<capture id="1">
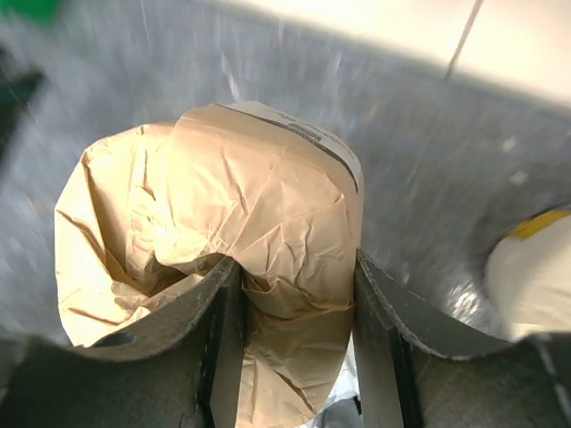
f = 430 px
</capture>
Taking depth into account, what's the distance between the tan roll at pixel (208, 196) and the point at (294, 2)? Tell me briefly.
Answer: About 25.7 cm, straight-line.
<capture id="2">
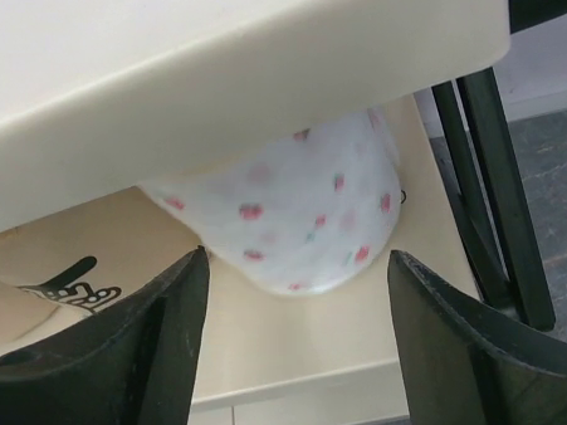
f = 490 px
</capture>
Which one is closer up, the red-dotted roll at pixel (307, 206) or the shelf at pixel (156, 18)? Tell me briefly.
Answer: That's the shelf.
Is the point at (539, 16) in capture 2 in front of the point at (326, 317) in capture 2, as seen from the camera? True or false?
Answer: True
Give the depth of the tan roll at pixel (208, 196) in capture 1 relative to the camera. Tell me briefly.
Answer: About 11.9 cm from the camera.
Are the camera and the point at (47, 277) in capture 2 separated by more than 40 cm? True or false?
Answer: False
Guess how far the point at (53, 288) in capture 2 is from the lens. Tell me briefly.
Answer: About 23.4 cm.
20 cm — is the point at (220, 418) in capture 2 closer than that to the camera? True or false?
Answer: False
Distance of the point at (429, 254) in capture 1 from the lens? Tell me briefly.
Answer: 31.8 cm, roughly.
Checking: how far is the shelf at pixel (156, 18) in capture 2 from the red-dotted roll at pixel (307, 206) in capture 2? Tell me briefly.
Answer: My estimate is 14.2 cm.
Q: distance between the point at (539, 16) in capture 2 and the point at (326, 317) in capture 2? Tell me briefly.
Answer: Just about 20.3 cm.
